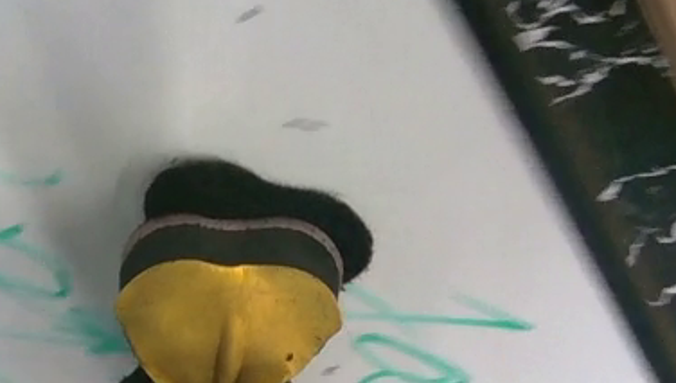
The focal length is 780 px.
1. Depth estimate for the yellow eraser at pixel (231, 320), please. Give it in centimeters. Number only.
11.8
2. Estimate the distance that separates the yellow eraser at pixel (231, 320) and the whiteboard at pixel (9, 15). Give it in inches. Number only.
2.3
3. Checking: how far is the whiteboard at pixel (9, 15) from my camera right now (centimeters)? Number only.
11.7
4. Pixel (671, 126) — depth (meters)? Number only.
0.313
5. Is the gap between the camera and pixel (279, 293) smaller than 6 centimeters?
no
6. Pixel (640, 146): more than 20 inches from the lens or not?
no
